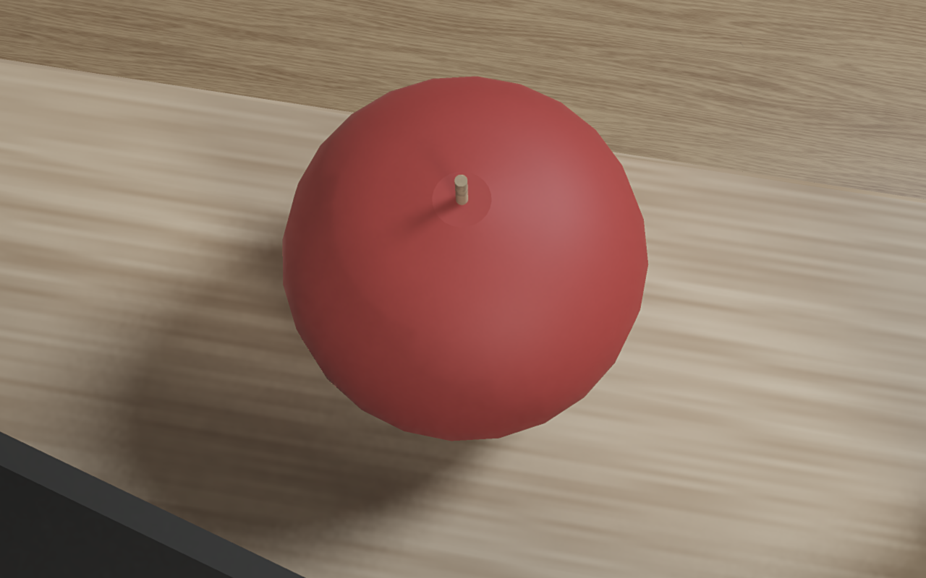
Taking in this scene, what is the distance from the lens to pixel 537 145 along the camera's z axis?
260mm

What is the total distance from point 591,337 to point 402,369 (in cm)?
4.1

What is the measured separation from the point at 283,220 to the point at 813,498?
0.510 ft

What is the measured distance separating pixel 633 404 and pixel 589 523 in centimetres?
3.2

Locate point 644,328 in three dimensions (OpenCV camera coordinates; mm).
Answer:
(47, 10, 324)

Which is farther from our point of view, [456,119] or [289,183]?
[289,183]

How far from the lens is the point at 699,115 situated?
104.0cm

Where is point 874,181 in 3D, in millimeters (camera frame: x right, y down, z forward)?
(338, -88, 1020)

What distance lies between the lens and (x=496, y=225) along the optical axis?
25.1 cm

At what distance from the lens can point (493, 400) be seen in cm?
26.2

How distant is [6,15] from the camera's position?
3.537ft

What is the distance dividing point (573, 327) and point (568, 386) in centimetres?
1.7

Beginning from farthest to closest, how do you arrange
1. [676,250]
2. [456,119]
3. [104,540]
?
1. [676,250]
2. [104,540]
3. [456,119]

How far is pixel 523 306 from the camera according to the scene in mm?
252

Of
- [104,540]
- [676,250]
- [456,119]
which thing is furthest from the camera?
[676,250]

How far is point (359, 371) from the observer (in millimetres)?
264

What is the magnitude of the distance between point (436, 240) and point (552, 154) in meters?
0.032

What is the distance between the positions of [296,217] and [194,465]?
8.1 centimetres

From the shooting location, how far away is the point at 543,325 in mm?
255

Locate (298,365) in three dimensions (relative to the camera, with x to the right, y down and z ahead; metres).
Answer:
(-0.043, 0.020, 0.323)

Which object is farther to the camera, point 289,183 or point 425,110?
point 289,183

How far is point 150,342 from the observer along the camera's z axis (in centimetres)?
32.5
